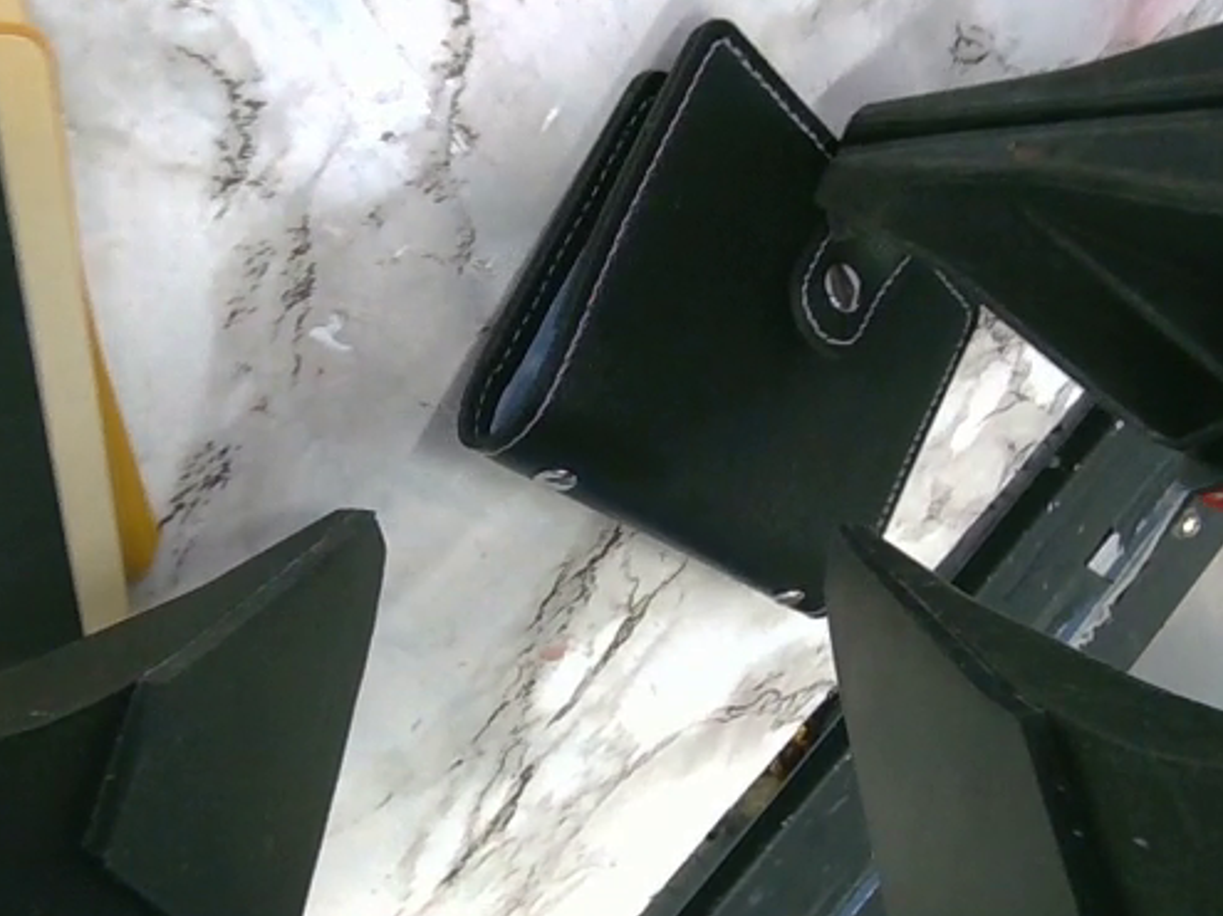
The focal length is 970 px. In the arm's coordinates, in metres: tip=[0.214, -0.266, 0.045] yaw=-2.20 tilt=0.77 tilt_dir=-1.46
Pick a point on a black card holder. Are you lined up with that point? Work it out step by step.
Black card holder: pixel (696, 365)
Going straight down, the gripper lands at: (494, 474)
Error right in the image ≈ 0.033 m
Error up in the image ≈ 0.018 m
Image right, in the arm's axes = (cos(yaw), sin(yaw)) = (cos(-2.20), sin(-2.20)) = (-0.589, -0.808)
Image up, in the arm's axes = (-sin(yaw), cos(yaw)) = (0.808, -0.589)
Move = error right × image right + error up × image up = 0.033 × (-0.589, -0.808) + 0.018 × (0.808, -0.589) = (-0.005, -0.037) m
New position = tip + move = (0.214, -0.266) + (-0.005, -0.037) = (0.209, -0.303) m
Length of the move = √((-0.005)² + (-0.037)²) = 0.037 m
Lined up (within 0.02 m)? 0.037 ≥ 0.02, so no
